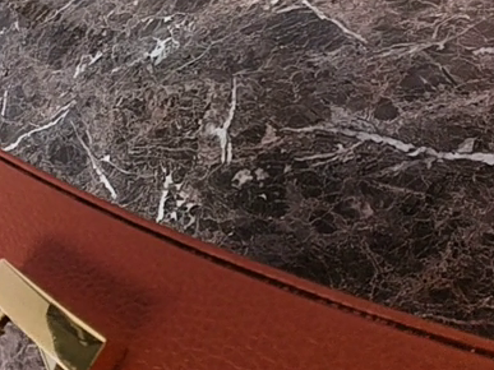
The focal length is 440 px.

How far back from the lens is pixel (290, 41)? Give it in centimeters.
32.4
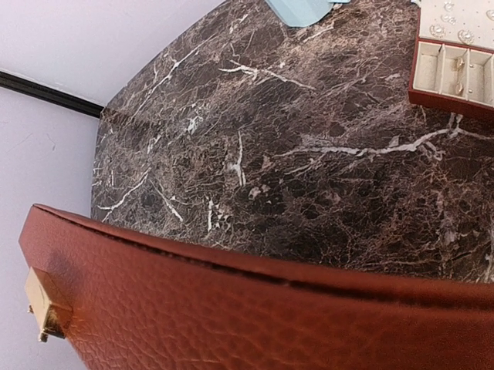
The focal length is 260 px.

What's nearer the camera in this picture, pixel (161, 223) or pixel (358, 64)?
pixel (358, 64)
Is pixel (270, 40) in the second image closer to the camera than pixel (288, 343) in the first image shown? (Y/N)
N.
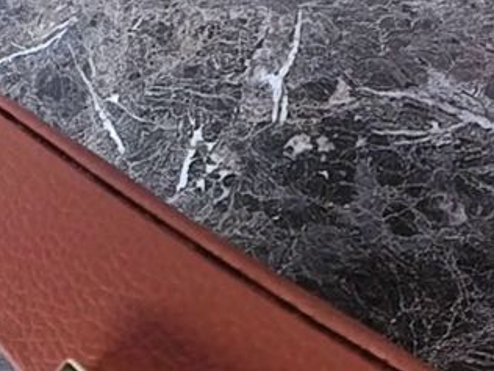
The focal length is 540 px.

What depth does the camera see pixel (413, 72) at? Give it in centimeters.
26.8
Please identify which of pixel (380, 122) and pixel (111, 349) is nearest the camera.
pixel (111, 349)
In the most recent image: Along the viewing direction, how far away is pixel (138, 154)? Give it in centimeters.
34.2
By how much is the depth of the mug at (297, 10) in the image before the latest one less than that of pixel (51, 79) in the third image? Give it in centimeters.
13.7
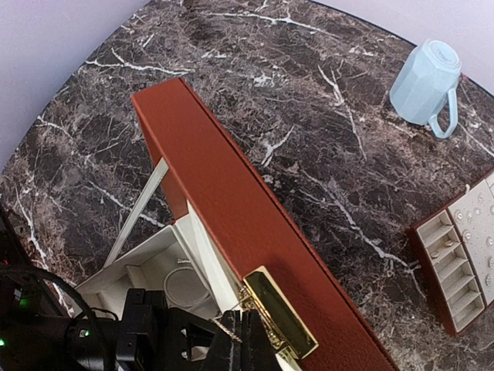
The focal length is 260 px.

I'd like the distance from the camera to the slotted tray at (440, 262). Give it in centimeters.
24.5
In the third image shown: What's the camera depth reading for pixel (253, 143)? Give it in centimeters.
30.3
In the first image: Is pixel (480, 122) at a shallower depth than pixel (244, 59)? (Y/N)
Y.
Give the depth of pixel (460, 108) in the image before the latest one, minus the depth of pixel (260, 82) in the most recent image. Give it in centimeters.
-12.6
